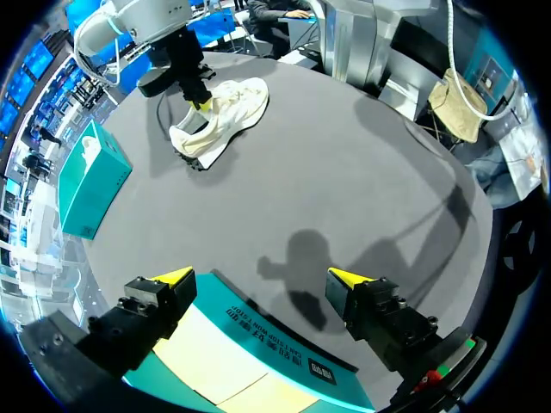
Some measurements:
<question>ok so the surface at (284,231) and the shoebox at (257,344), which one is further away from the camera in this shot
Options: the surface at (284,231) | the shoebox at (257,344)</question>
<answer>the surface at (284,231)</answer>
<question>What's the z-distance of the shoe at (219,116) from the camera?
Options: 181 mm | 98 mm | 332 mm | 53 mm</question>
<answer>332 mm</answer>
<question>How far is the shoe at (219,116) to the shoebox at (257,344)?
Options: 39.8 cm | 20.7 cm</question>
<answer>39.8 cm</answer>
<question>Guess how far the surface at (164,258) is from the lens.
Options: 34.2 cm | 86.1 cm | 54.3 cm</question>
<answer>34.2 cm</answer>
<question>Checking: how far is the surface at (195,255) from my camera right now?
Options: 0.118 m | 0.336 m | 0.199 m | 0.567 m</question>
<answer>0.336 m</answer>
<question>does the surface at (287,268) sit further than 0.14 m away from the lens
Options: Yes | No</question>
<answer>Yes</answer>
